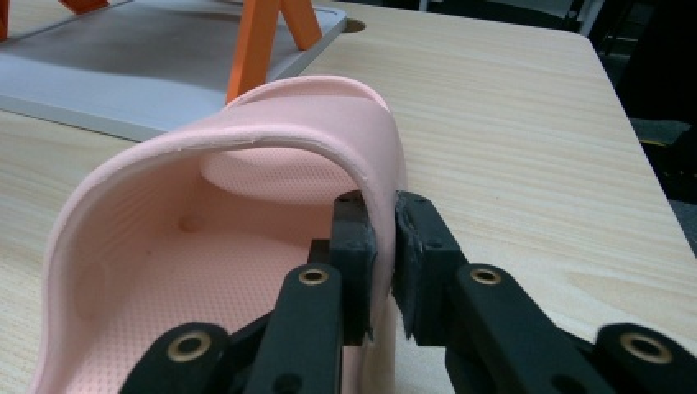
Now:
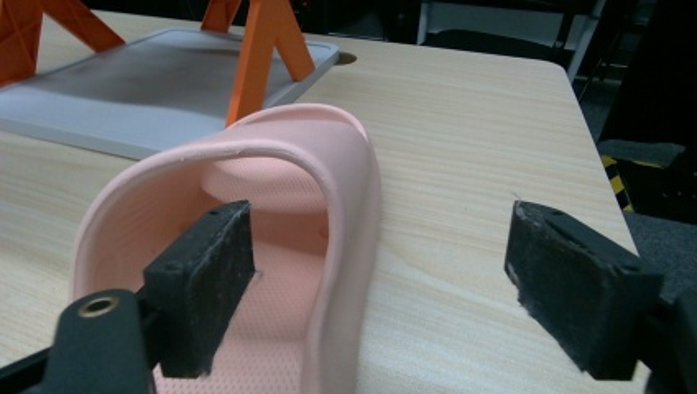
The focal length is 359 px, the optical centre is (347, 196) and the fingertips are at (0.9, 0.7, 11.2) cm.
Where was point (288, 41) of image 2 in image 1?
[294, 6]
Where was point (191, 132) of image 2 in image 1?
[186, 107]
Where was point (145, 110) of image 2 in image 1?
[133, 81]
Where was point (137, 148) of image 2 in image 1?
[124, 125]
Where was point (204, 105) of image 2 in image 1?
[200, 77]
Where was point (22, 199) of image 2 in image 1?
out of view
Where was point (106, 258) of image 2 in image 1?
[88, 269]
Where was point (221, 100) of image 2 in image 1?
[219, 71]
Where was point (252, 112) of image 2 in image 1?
[256, 85]
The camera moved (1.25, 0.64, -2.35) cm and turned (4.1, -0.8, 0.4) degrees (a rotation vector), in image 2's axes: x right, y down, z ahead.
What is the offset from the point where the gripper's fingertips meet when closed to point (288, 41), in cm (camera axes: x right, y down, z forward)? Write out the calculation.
Same point in image 1: (294, 6)
Lens distortion: small
Corrected for the turn = (294, 6) rotated by (-4.1, 0.8, -0.4) degrees = (300, 38)
Shift in x = 300 - 288 = 12 px
Pixels from centre = 300 - 347 = -47 px
Depth = (focal length * move right - pixels from centre * move ahead) / shift = (359 * 1.25 - (-47) * (-2.35)) / 12 = (448.75 - 110.45) / 12 = 338.3 / 12 = 28.2 cm
Right of the camera = (x - centre x) * depth / focal length = (288 - 347) * 28.2 / 359 = -4.6 cm
Down from the camera = (y - centre y) * depth / focal length = (41 - 196) * 28.2 / 359 = -12.2 cm
Offset = (right, down, depth) - fingertips = (-4.6, -12.2, 28.2) - (0.9, 0.7, 11.2) = (-5.5, -12.9, 17.0) cm
Is that point where the fingertips would close? no
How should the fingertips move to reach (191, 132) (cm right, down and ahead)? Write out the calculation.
Same point in image 1: (186, 107)
Lens distortion: small
Corrected for the turn = (186, 107) rotated by (-4.1, 0.8, -0.4) degrees = (194, 135)
Shift in x = 194 - 191 = 3 px, too small to triangulate
Depth by eye ~ 25.0 cm
Right of the camera = (x - centre x) * depth / focal length = (191 - 347) * 25.0 / 359 = -10.9 cm
Down from the camera = (y - centre y) * depth / focal length = (132 - 196) * 25.0 / 359 = -4.5 cm
Offset = (right, down, depth) - fingertips = (-10.9, -4.5, 25.0) - (0.9, 0.7, 11.2) = (-11.8, -5.2, 13.8) cm
Is that point where the fingertips would close? no
